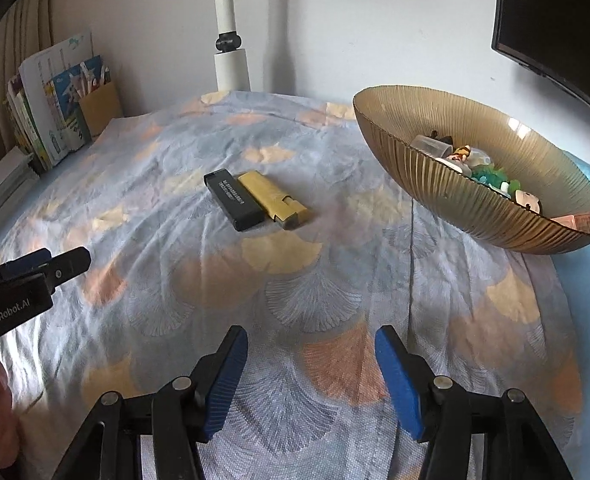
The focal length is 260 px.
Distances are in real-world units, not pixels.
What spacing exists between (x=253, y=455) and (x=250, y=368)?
0.045m

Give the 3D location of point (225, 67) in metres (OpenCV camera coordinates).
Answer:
(-0.097, -0.239, 0.297)

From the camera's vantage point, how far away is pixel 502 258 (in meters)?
0.155

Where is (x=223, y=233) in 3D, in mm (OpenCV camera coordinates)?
(-53, -5, 189)

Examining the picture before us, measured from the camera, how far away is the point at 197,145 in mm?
281

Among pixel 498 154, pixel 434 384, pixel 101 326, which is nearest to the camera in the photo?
pixel 434 384

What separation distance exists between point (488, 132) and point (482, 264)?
21.3 cm

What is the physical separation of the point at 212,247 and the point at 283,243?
51mm

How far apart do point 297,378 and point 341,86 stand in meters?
0.387

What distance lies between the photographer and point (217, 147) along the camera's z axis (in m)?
0.279

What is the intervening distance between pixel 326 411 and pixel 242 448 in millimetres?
43

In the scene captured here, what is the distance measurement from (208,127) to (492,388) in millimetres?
377

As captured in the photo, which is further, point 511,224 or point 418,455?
point 511,224

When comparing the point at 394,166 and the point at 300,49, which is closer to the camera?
the point at 394,166

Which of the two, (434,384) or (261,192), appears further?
(261,192)

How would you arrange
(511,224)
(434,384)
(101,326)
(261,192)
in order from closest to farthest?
(434,384)
(511,224)
(101,326)
(261,192)

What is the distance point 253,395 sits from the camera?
0.108 m

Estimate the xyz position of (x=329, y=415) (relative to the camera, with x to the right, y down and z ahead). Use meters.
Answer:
(0.015, 0.079, 0.100)

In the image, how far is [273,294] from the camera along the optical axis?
5.86 inches

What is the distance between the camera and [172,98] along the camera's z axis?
43.9cm

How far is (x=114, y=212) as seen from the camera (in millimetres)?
225

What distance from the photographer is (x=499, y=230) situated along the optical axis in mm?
118

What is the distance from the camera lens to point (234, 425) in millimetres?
98
